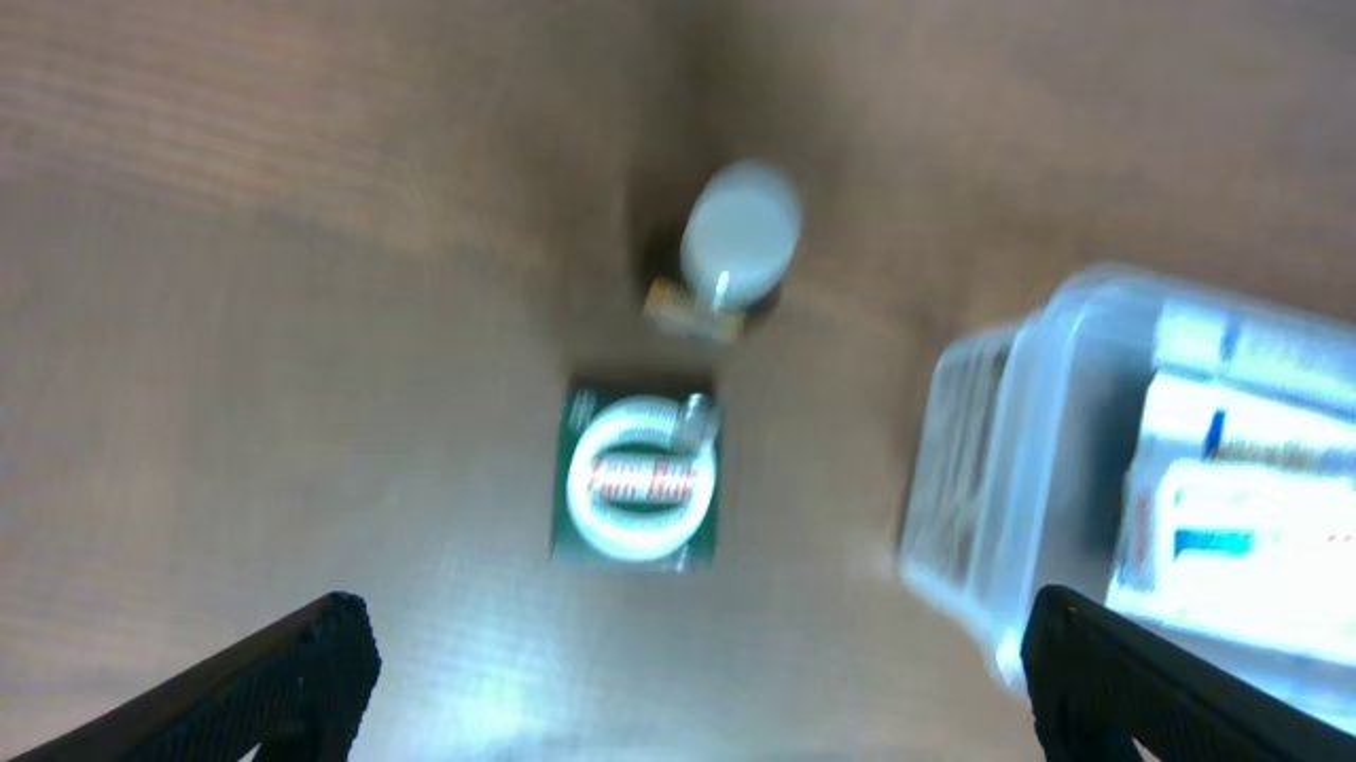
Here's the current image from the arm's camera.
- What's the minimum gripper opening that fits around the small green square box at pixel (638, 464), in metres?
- I'd put it at 0.062 m.
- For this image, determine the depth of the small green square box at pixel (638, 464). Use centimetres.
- It's 26.8 cm away.
